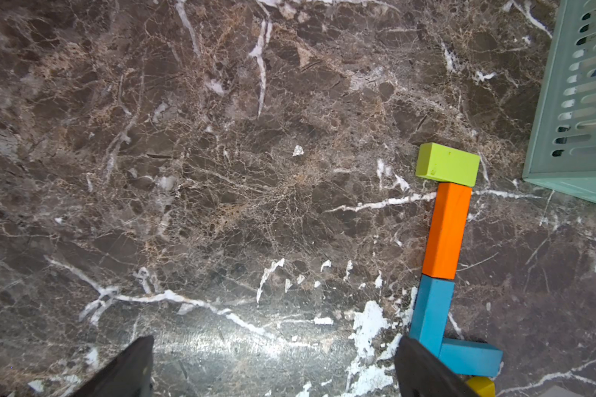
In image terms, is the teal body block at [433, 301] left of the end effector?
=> no
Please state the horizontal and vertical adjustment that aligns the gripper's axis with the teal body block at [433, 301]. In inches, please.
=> 6.3 in to the right, 4.1 in down
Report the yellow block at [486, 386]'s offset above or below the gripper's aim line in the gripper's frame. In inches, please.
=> 8.1 in down
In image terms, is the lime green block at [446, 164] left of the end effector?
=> no
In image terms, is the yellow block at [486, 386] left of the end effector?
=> no
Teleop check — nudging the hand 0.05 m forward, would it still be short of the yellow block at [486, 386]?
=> yes
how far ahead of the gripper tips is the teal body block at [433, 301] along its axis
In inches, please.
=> about 5.0 in
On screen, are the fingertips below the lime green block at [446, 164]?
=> yes
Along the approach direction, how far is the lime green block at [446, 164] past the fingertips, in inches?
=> about 6.9 in
